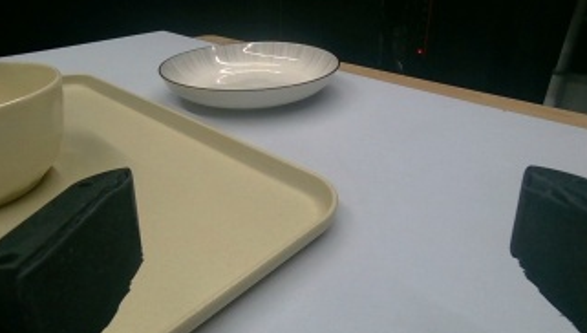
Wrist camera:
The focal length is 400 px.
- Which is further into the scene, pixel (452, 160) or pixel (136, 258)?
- pixel (452, 160)
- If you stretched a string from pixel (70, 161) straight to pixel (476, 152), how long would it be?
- 0.291 meters
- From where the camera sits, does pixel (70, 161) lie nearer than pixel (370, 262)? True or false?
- false
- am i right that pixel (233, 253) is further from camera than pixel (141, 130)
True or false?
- false
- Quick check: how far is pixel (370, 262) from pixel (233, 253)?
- 0.067 meters
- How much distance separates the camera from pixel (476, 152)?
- 0.290 meters
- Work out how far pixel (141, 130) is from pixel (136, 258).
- 0.257 meters
